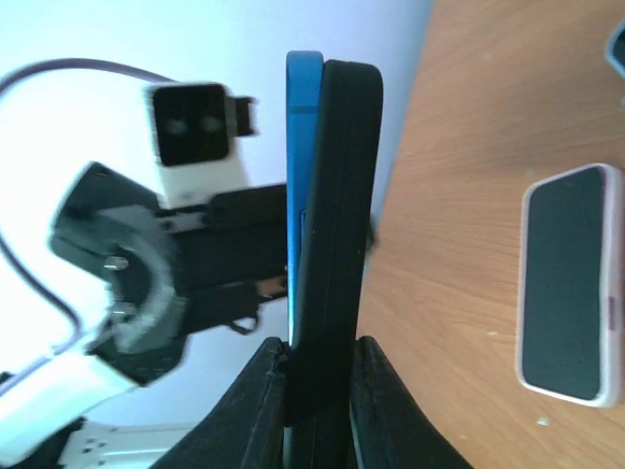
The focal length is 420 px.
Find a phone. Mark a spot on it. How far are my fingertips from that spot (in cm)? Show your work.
Where the fingertips would meet: at (321, 352), depth ~ 9.6 cm
Phone: at (569, 335), depth ~ 26.3 cm
Ahead = object depth - fingertip depth = 26.3 - 9.6 = 16.7 cm
Right of the fingertips ~ 16.0 cm
Down from the fingertips ~ 4.7 cm
Straight-line distance = sqrt(ahead**2 + right**2 + down**2) = sqrt(16.7**2 + 16.0**2 + 4.7**2) = 23.6 cm
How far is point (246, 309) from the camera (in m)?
0.22
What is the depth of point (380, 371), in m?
0.07
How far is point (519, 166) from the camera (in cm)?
37.2
